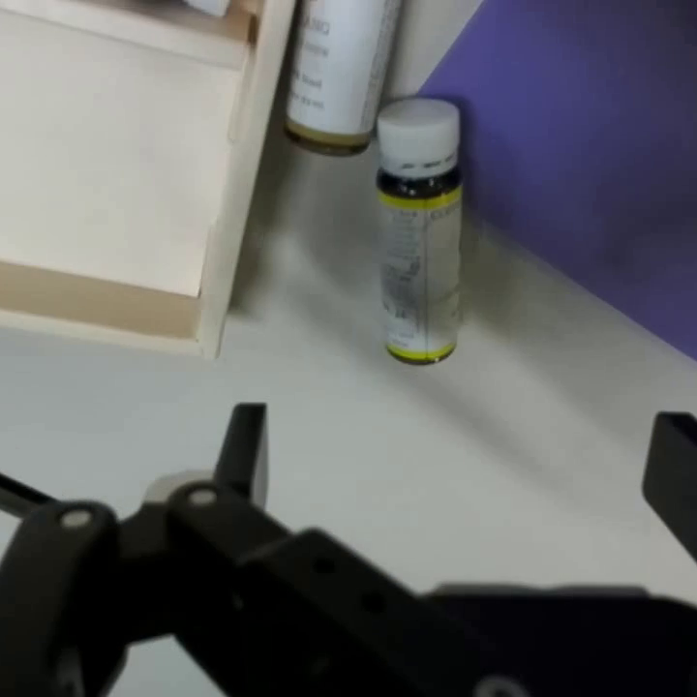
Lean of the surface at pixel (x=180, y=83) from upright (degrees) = 89
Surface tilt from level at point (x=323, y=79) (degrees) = 10
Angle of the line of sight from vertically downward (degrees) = 37
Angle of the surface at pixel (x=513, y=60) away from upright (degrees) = 89
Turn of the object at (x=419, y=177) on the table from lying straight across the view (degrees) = 86
